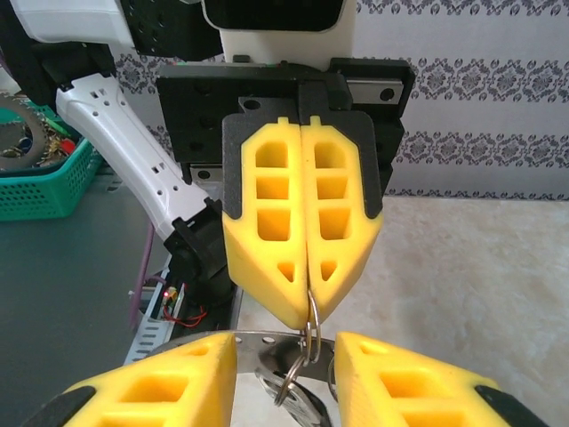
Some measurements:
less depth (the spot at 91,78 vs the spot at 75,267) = spot at 91,78
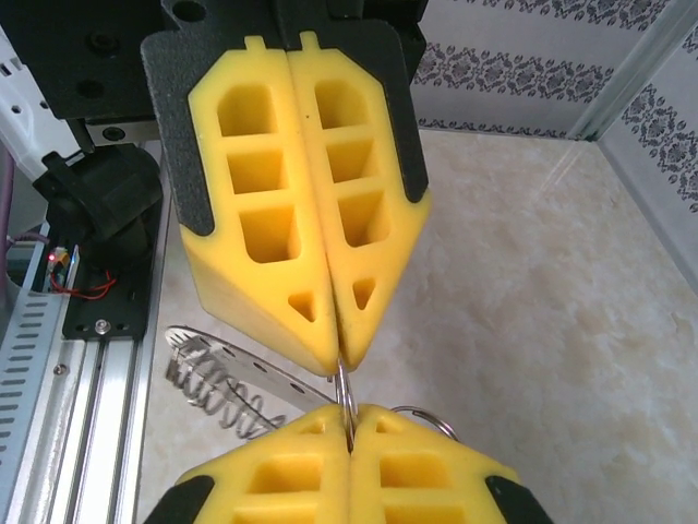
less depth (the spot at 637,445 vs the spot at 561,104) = spot at 637,445
